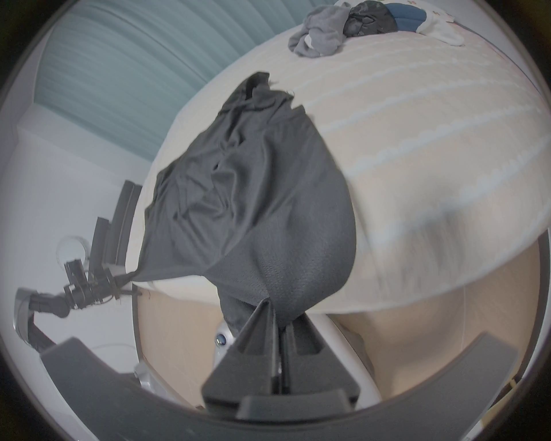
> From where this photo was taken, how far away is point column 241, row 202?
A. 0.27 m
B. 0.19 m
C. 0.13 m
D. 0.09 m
B
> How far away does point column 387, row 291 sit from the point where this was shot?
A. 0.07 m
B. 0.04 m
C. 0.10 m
C
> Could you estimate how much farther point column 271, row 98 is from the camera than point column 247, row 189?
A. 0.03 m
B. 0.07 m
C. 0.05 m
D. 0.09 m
C
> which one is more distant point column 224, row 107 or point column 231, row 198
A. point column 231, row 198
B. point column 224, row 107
B
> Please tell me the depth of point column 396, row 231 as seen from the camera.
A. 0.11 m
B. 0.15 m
A
